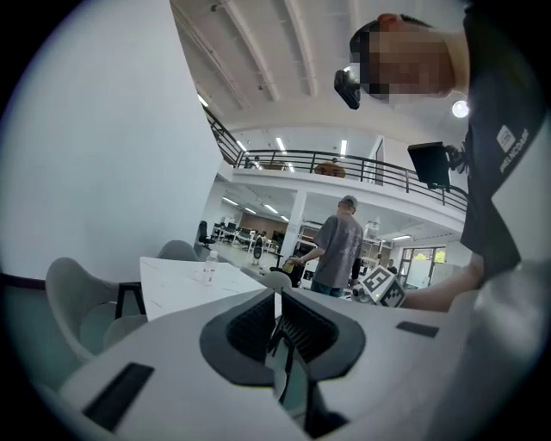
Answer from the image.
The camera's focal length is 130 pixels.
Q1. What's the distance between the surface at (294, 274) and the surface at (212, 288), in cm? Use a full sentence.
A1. The Euclidean distance from the surface at (294, 274) to the surface at (212, 288) measures 198.7 centimeters.

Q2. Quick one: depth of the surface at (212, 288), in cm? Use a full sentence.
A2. The distance from the camera to the surface at (212, 288) is 61.0 centimeters.

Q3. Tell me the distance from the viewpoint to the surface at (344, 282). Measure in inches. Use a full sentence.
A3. The estimated depth of the surface at (344, 282) from the camera is 45.1 inches.

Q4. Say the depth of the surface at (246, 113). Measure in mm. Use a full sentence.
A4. In camera coordinates, the surface at (246, 113) has a depth of 4389 millimeters.

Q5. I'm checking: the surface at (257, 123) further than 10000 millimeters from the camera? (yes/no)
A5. No.

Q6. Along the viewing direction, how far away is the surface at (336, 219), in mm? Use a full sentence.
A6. The range from the camera to the surface at (336, 219) is 1194 millimeters.

